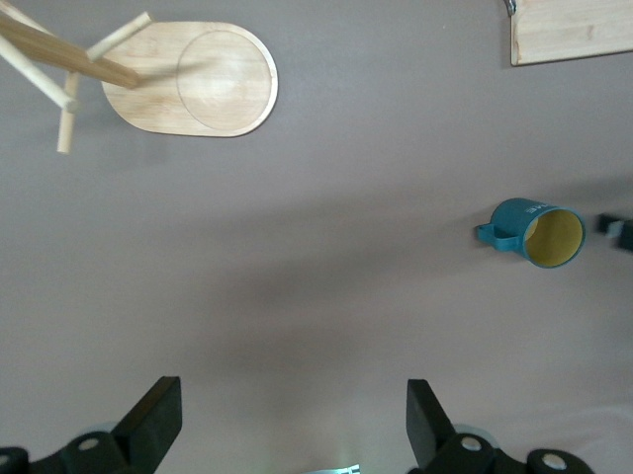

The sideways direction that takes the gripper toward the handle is right.
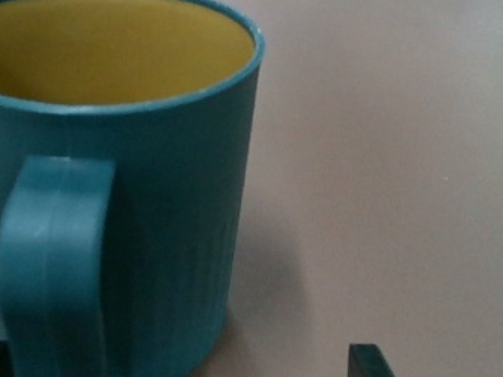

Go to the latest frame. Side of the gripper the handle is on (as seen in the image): left
